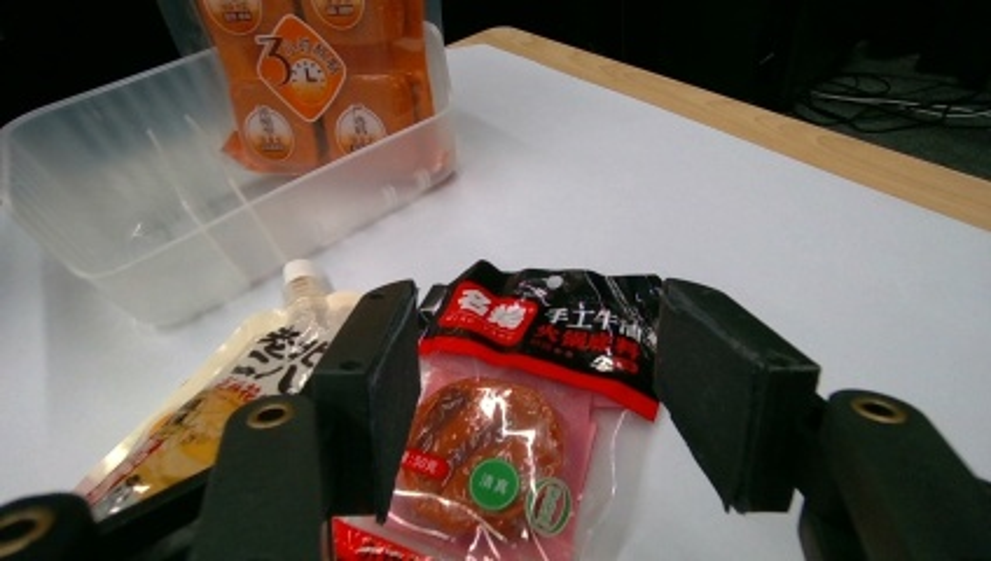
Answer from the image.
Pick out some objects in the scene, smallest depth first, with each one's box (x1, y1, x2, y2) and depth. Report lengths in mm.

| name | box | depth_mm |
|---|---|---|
| red snack packet | [390, 353, 596, 559] | 174 |
| black red snack package | [334, 262, 661, 561] | 197 |
| orange snack package | [189, 0, 435, 175] | 312 |
| clear plastic bin | [0, 23, 456, 325] | 343 |

